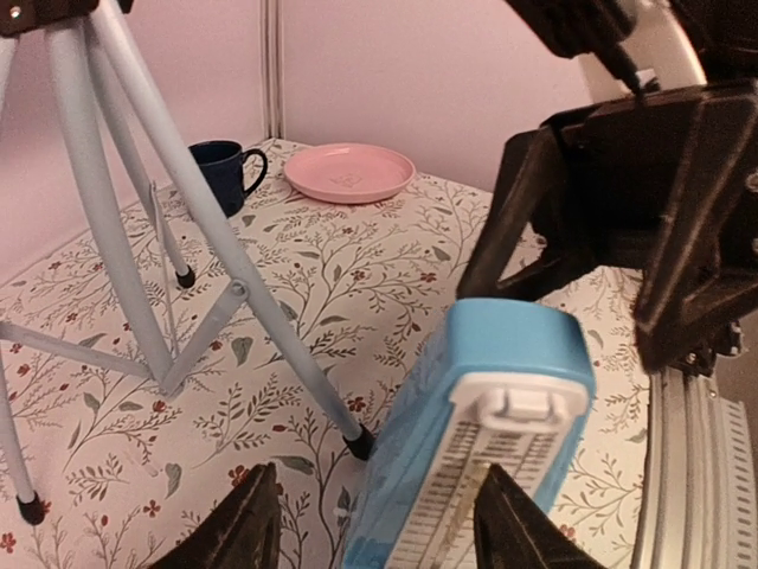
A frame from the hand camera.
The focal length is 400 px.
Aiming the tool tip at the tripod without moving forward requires 13.3 cm left and 12.5 cm up.
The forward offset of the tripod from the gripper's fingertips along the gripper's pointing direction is 9.6 cm.
